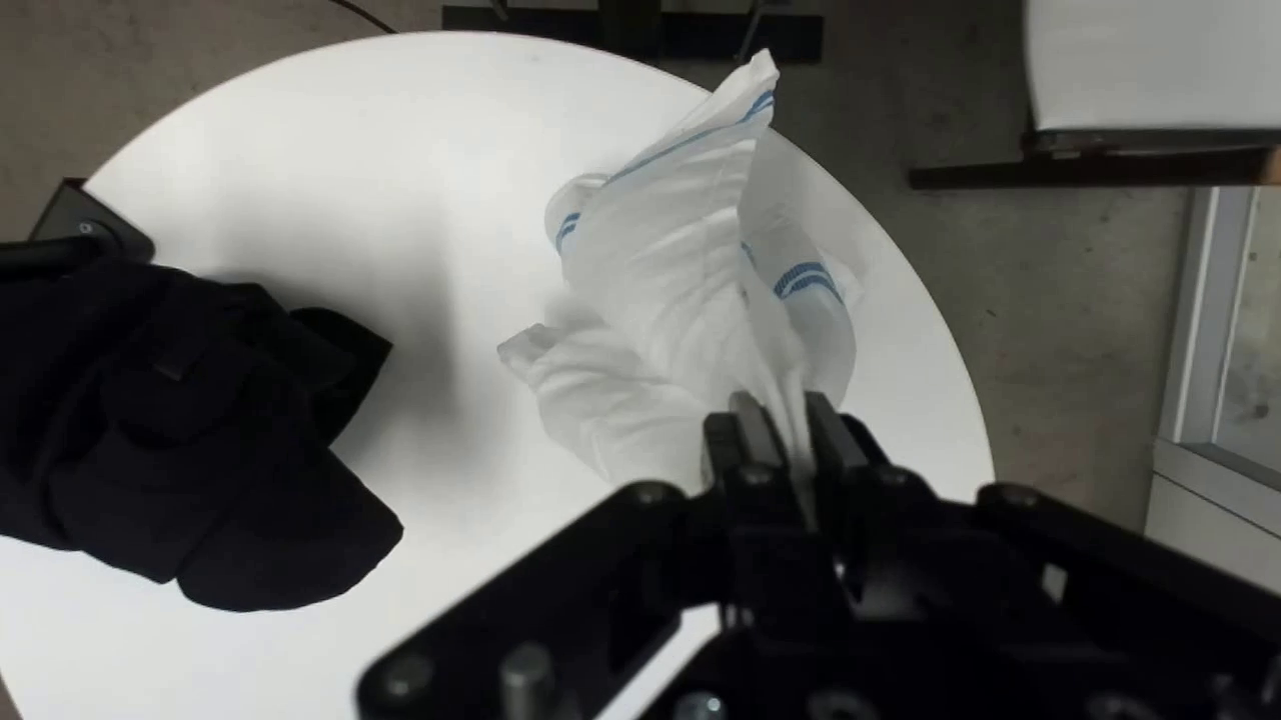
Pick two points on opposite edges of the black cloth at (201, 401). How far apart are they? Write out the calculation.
Actual size: about 16.3 cm
Opposite edges: (201, 279), (201, 602)
Size in pixels = 602 - 279 = 323 px
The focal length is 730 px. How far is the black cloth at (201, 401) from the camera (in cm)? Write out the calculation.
Distance from the camera = focal length * actual size / size in pixels = 730 * 16.3 / 323 = 36.8 cm
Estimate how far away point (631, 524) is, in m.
0.113
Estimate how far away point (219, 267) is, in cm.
59.4
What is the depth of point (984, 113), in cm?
122.3
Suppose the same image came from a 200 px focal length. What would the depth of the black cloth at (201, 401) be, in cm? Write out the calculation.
Distance from the camera = focal length * actual size / size in pixels = 200 * 16.3 / 323 = 10.1 cm
